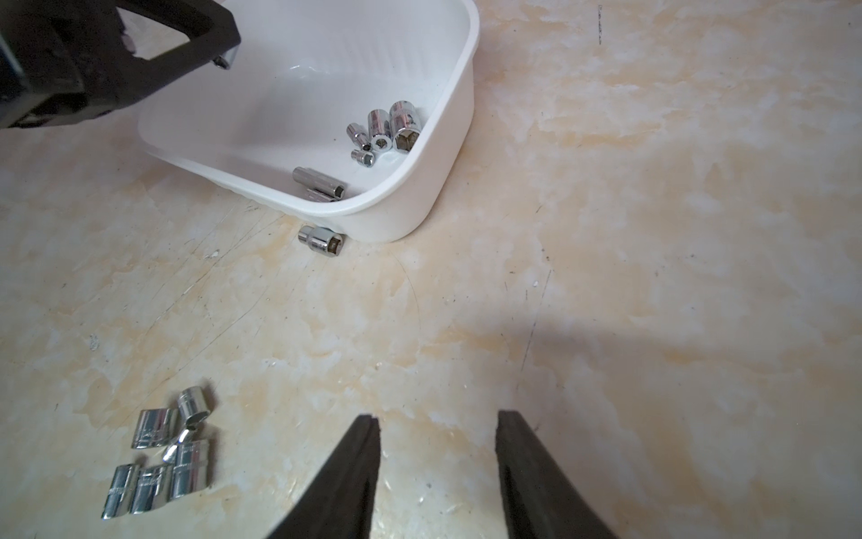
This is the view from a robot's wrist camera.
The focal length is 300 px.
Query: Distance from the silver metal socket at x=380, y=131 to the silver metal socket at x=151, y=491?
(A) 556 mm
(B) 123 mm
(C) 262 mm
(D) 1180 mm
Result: (C) 262 mm
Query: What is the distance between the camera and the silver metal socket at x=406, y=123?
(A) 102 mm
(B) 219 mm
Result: (B) 219 mm
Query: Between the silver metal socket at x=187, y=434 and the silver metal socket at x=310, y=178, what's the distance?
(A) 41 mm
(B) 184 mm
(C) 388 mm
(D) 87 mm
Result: (B) 184 mm
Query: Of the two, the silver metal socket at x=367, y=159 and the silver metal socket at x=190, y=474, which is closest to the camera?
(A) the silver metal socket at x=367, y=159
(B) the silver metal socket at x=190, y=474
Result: (B) the silver metal socket at x=190, y=474
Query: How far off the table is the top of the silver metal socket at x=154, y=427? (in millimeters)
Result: 18 mm.
